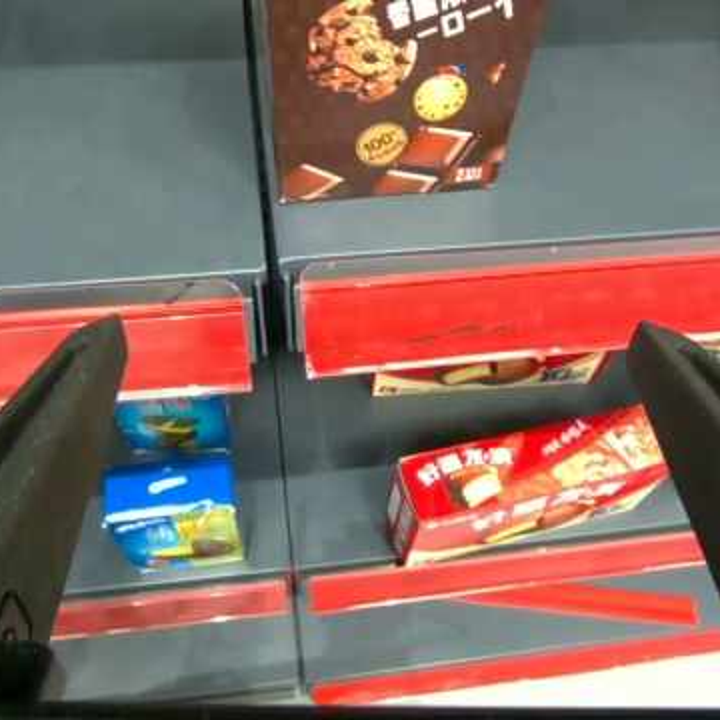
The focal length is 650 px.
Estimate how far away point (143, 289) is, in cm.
25.4
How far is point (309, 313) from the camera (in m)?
0.272
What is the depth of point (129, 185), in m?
0.281
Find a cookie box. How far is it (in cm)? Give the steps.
Pixel: (399, 91)
Edges: (273, 101), (519, 101)
Span in the image = 519 - 273 = 246 px
Real span ≈ 9.8 cm
Depth = focal length × real span / span in the image = 650 × 9.8 / 246 = 25.9 cm
